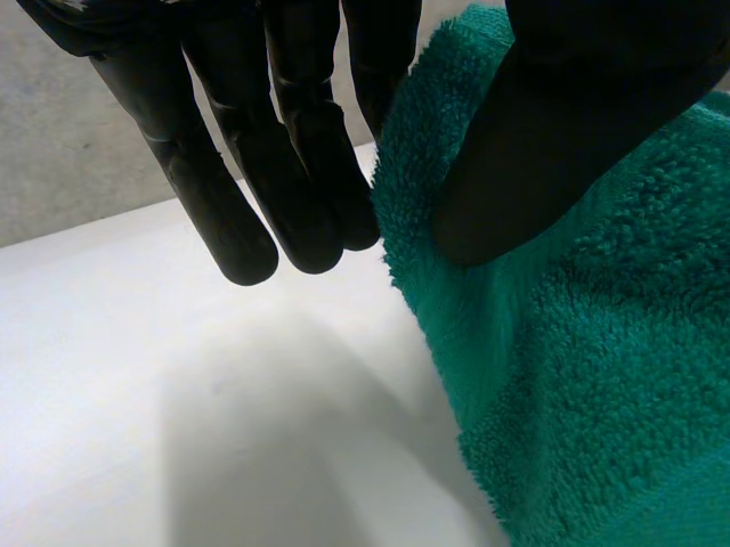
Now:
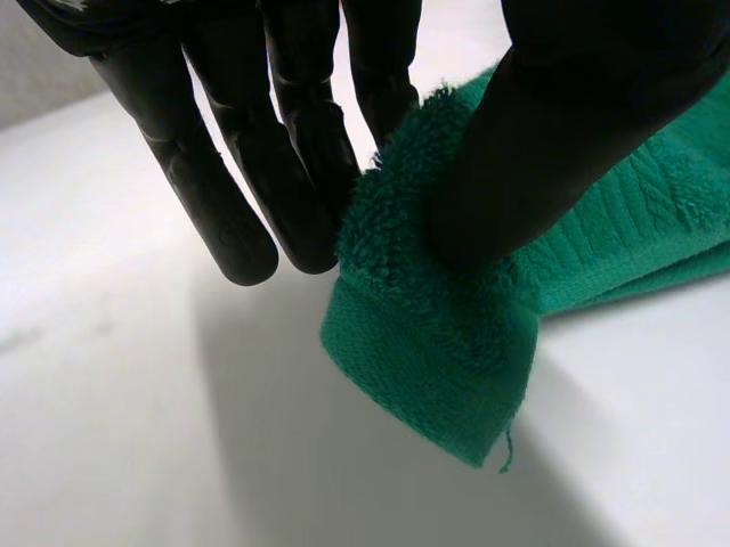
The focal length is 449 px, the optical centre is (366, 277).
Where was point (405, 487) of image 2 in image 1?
out of view
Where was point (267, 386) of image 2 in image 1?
out of view
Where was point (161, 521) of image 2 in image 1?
out of view
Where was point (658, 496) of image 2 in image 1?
out of view
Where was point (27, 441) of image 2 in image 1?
out of view
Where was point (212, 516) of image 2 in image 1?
out of view
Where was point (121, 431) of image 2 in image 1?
out of view
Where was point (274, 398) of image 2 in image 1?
out of view
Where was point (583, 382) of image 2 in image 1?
out of view
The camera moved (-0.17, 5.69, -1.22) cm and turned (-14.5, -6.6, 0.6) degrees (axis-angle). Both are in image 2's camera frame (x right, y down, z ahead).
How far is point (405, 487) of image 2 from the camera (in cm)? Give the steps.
In image 1: out of view, so can't triangulate
Estimated depth ~ 17.3 cm
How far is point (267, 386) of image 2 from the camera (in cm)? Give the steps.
In image 1: out of view, so can't triangulate
Estimated depth ~ 20.7 cm
